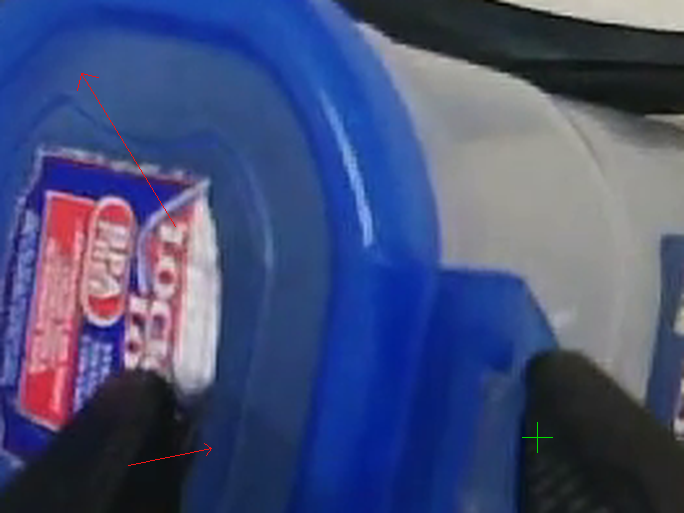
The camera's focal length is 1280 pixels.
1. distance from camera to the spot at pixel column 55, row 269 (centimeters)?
13.5cm.
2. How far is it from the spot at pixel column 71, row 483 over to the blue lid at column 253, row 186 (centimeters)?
3.5cm.
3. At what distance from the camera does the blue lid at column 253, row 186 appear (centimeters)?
11.7cm.
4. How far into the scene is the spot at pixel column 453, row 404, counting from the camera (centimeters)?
11.2cm.
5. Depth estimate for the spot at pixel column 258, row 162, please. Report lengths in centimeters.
11.6cm.
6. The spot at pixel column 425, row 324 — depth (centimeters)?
11.0cm.
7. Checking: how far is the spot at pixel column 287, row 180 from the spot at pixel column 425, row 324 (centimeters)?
1.8cm.
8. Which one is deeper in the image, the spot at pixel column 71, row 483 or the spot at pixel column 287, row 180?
The spot at pixel column 287, row 180.
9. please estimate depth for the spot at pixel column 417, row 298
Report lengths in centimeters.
10.9cm.
